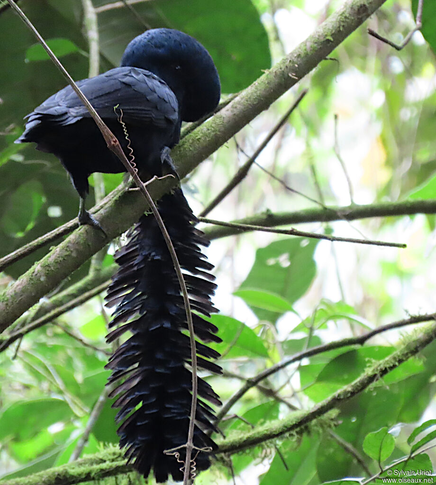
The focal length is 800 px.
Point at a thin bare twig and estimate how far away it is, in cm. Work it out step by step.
Location: (314, 352)
Edge pixels: (218, 414), (433, 313)
Apparent span = √((433 − 218)² + (414 − 313)²) = 238 px
Real span ≈ 30.0 cm
Distance = focal length × real span / apparent span = 800 × 30.0 / 238 = 100.8 cm
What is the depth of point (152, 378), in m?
0.819
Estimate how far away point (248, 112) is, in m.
0.894
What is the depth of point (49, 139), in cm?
84.0
